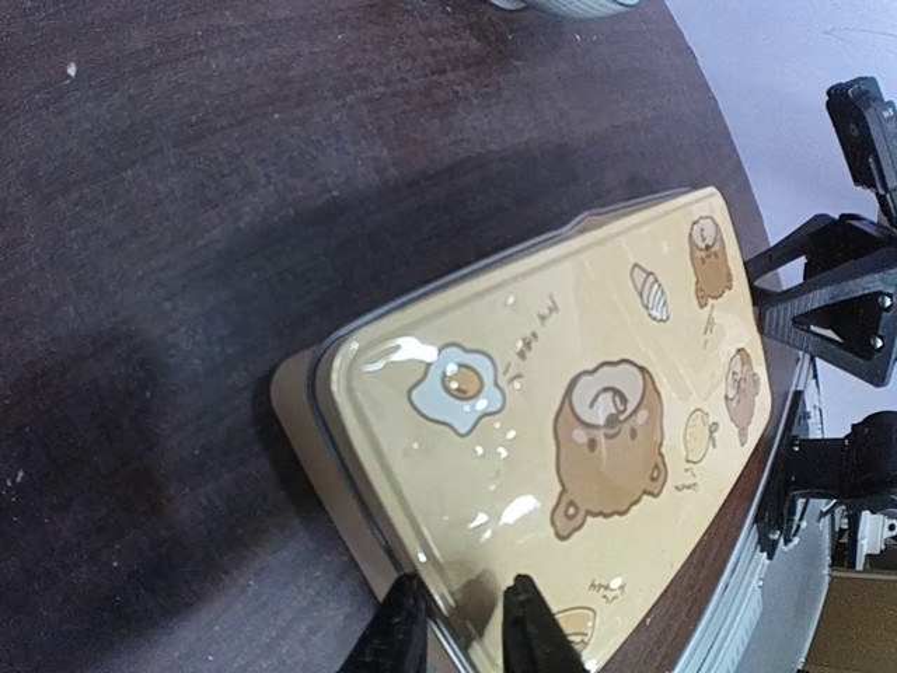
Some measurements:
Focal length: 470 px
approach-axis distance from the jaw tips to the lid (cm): 3.0
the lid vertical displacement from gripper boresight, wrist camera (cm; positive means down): -2.6
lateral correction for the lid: right
